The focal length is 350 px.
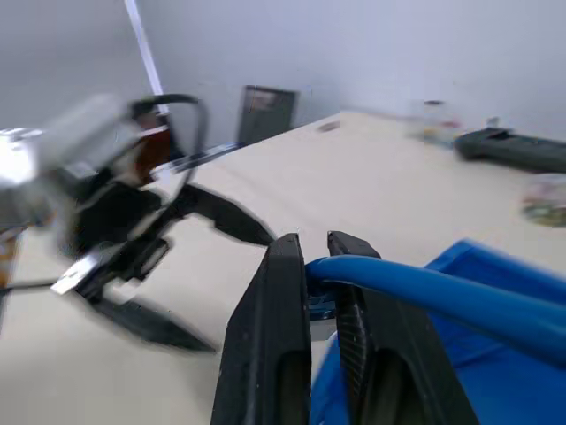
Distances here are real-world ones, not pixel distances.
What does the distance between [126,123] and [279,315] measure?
142 mm

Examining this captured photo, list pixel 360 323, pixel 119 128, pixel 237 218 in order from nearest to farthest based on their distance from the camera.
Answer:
pixel 360 323
pixel 119 128
pixel 237 218

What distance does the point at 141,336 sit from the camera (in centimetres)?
18.2

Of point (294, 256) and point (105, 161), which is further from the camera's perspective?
point (105, 161)

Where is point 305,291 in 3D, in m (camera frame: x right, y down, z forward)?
(0.005, 0.015, 0.067)

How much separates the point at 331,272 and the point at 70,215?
0.573ft

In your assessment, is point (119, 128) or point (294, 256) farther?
point (119, 128)

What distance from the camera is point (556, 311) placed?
0.142 feet

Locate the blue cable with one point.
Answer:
(424,293)

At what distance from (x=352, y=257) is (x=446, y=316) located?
0.021 m

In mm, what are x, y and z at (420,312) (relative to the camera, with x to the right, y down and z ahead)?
(26, 18, 63)

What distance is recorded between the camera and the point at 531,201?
452 mm

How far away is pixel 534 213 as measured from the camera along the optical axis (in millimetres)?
438

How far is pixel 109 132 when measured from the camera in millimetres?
165

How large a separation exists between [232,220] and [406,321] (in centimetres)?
17.3

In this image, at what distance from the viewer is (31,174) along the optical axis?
178 mm

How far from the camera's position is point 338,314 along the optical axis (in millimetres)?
76

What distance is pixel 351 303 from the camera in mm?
68
